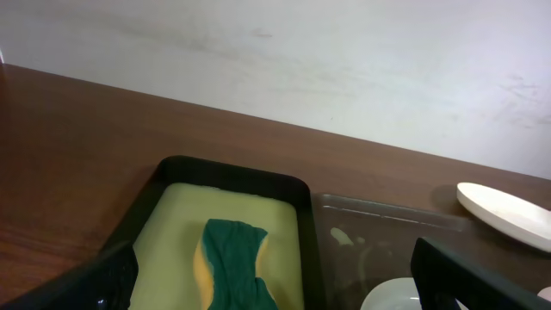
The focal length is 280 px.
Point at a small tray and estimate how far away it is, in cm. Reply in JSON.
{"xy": [383, 227], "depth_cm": 39.0}
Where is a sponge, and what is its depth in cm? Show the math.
Location: (232, 244)
Edge pixels: (194, 264), (259, 264)
Span in pixels = 259 − 194 = 65 px
True span ≈ 6.1 cm
Distance = focal length × true span ÷ span in pixels = 280 × 6.1 ÷ 65 = 26.3 cm
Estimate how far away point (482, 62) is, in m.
0.561
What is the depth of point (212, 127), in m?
0.546
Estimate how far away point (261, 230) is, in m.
0.288
